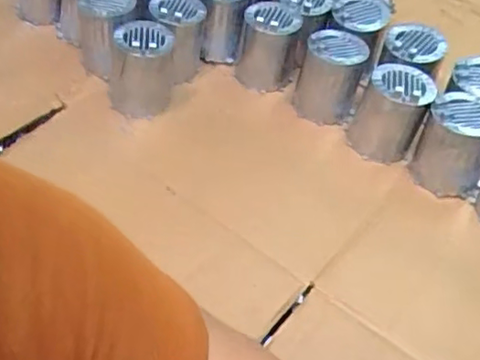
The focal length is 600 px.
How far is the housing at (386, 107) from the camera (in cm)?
86.8
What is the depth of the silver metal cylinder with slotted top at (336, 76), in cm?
91.8
